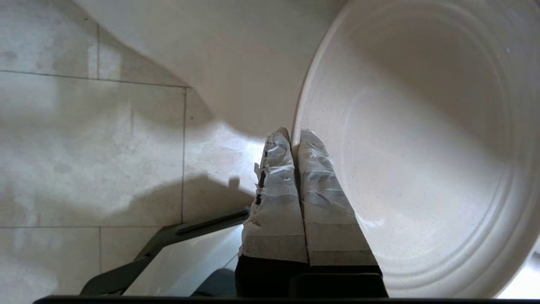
Find the depth of the spot at pixel <193, 138>.
Answer: The depth is 637 mm.
What's the distance from my viewpoint to the spot at pixel <459, 214>?
Answer: Its depth is about 188 mm.
how far is it the spot at pixel <204, 94> to the spot at pixel <95, 190>
Answer: That's roughly 324 mm.
Is the spot at pixel <349, 186> nearer to the camera than the spot at pixel <95, 190>, or the other way round?
Answer: The spot at pixel <349, 186> is in front.
What's the camera depth reading for the spot at pixel <204, 94>?
Answer: Looks like 627 mm.
